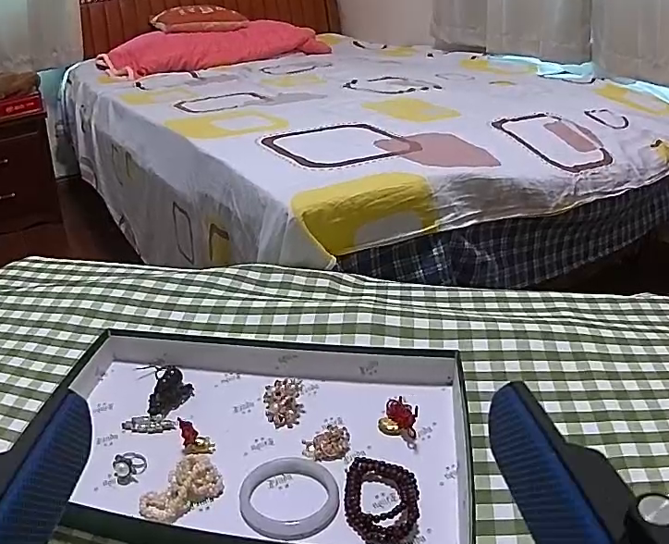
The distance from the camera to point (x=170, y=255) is 1187 millimetres.
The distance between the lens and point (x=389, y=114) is 1173 millimetres.
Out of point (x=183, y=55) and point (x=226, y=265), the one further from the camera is point (x=183, y=55).
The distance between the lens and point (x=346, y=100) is 1295 millimetres.
